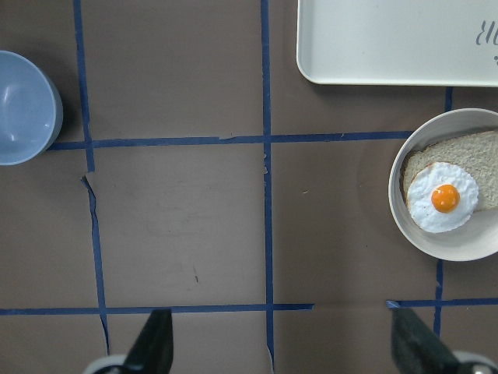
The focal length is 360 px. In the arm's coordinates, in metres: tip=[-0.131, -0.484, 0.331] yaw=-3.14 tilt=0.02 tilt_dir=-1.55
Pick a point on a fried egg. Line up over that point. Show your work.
Fried egg: at (443, 191)
Spot straight below the gripper: (262, 207)
Error right in the image ≈ 0.230 m
Error up in the image ≈ 0.021 m
Image right, in the arm's axes = (cos(yaw), sin(yaw)) = (cos(-3.14), sin(-3.14)) = (-1.000, -0.002)
Image up, in the arm's axes = (-sin(yaw), cos(yaw)) = (0.002, -1.000)
Move = error right · image right + error up · image up = 0.230 · (-1.000, -0.002) + 0.021 · (0.002, -1.000) = (-0.230, -0.021) m
New position = tip + move = (-0.131, -0.484) + (-0.230, -0.021) = (-0.361, -0.505) m
Distance to move = √((-0.230)² + (-0.021)²) = 0.231 m
Lined up before moving (within 0.02 m)? 0.231 ≥ 0.02, so no
